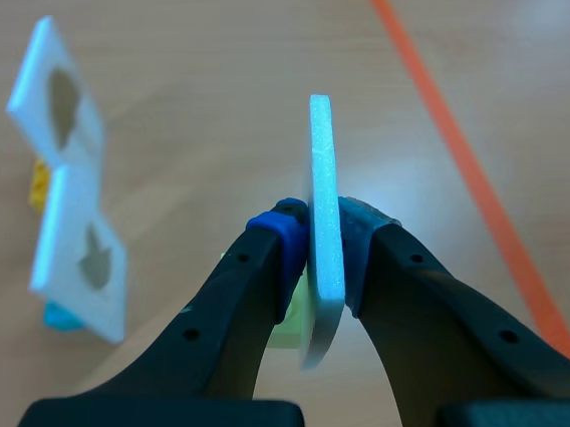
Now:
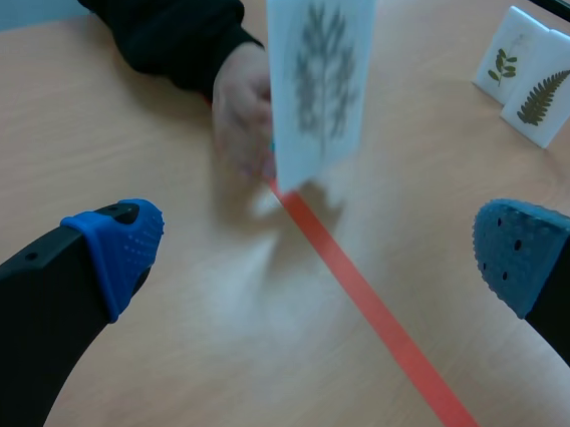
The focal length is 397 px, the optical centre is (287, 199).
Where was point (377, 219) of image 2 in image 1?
[564, 187]
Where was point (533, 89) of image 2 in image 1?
out of view
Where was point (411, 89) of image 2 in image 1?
out of view
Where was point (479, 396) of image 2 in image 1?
out of view
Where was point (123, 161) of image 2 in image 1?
[310, 49]
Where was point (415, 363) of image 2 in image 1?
out of view
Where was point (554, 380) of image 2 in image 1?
out of view
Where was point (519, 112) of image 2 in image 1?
out of view
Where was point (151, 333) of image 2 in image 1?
hidden
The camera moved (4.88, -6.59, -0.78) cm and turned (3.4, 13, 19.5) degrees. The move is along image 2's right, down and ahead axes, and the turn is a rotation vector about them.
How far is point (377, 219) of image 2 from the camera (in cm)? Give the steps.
Same point in image 1: (564, 187)
Lens distortion: small
Without the rotation = (564, 187) rotated by (-3.4, -13, -19.5) degrees = (434, 143)
Parallax in y = 143 - 219 = -76 px
Pixels from centre = 143 - 199 = -56 px
Depth = (focal length × move down - pixels from centre × move ahead) / parallax = (397 × (-6.59) - (-56) × (-0.78)) / (-76) = (-2616.23 - 43.68) / (-76) = -2659.91 / (-76) = 35.0 cm
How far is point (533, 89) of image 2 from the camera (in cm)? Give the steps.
Same point in image 1: out of view, so can't triangulate
Depth ≈ 41.2 cm
